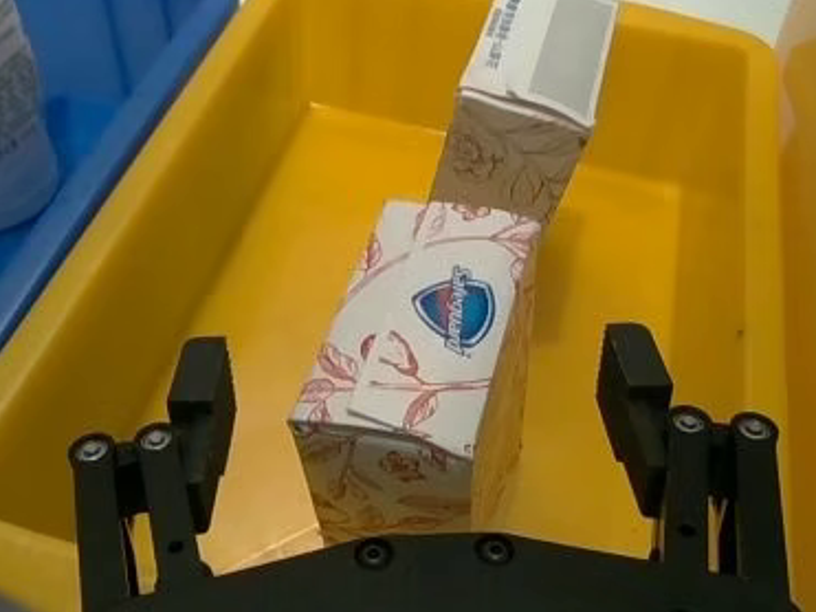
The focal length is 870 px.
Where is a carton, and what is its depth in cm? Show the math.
Pixel: (531, 82)
Endpoints: (460, 81), (592, 118)
Size in pixels = √((592 - 460)² + (118 - 81)²) = 137 px
Real size ≈ 3.2 cm
Depth = focal length × real size / size in pixels = 870 × 3.2 / 137 = 20.3 cm
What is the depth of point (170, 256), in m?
0.24
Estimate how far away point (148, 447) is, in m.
0.15
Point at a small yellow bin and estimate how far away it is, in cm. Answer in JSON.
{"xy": [306, 122], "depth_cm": 33.3}
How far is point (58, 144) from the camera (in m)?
0.31
